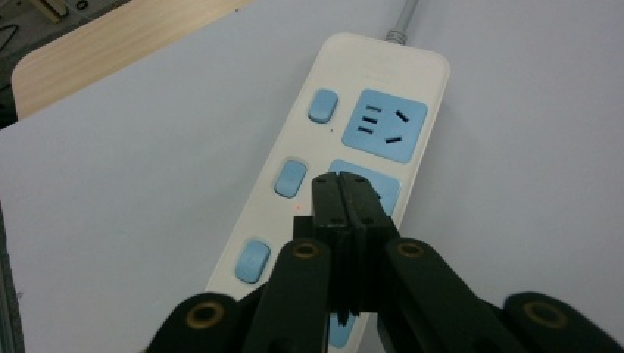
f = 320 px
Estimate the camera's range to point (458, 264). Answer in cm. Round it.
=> 16 centimetres
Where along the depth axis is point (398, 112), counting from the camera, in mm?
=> 158 millimetres
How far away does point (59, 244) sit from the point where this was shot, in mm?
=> 191 millimetres
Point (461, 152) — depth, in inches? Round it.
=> 7 inches
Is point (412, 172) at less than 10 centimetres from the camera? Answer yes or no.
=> No
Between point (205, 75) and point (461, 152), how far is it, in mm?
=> 173 millimetres
